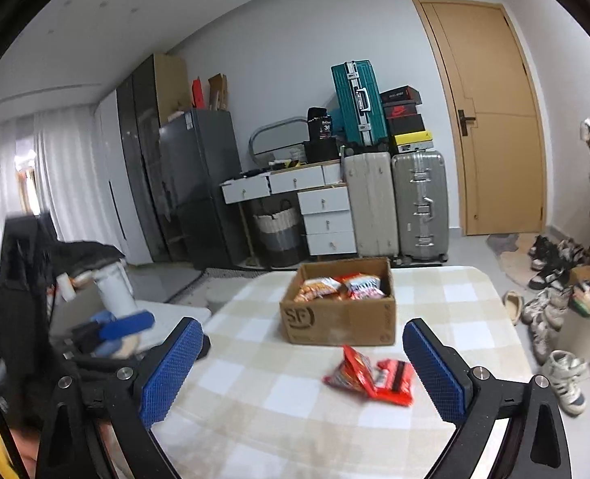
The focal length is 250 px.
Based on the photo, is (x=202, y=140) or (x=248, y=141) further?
(x=248, y=141)

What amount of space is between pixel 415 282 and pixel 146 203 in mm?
3175

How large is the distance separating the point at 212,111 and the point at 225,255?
1.506m

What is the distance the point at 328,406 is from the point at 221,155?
2454mm

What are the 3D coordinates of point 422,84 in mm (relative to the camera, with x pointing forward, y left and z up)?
(1688, -1109, 1404)

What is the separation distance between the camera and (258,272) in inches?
91.34

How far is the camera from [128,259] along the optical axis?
3.288 m

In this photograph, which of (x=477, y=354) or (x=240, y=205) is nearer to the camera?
(x=477, y=354)

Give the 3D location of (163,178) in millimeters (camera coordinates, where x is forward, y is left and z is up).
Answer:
(2497, 1497, 714)

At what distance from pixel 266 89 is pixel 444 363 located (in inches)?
107.40

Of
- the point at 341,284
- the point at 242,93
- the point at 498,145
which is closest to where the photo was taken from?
the point at 341,284

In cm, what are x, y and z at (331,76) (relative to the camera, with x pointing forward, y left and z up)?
(197.4, -33.0, 154.3)

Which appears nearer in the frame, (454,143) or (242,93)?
(454,143)

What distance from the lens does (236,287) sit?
2144 mm

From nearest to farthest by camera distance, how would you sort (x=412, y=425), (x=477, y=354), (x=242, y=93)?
(x=412, y=425) < (x=477, y=354) < (x=242, y=93)

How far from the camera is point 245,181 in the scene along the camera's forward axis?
7.031 ft

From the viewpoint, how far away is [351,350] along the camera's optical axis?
0.362 m

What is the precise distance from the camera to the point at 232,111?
2.461 meters

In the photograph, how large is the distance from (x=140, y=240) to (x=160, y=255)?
0.413m

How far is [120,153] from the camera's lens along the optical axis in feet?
8.744

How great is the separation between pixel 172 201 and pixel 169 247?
0.651 metres

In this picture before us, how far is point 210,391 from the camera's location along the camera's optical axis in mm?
402

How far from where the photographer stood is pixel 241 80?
229.9cm
